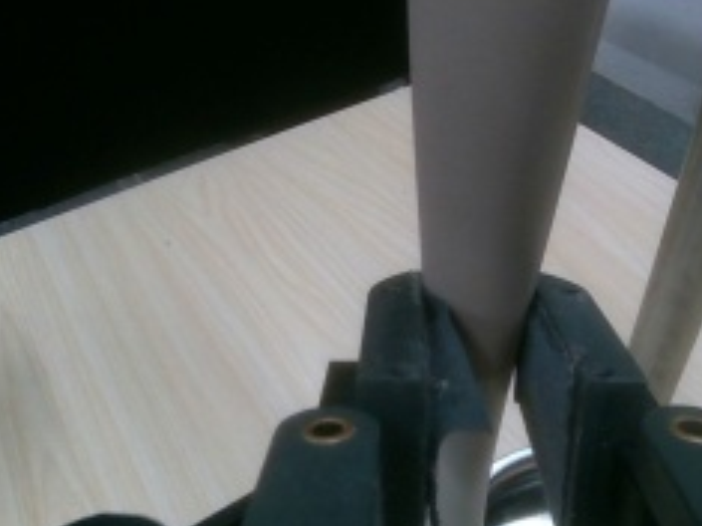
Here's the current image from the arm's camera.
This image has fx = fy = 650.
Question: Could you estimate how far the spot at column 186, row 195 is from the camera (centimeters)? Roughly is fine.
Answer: 59cm.

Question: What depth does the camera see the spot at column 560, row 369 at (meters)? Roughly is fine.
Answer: 0.08m.

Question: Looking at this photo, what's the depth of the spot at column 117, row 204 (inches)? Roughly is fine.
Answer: 23in.

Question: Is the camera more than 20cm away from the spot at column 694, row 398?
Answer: Yes.

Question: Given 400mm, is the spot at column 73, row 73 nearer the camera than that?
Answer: No.

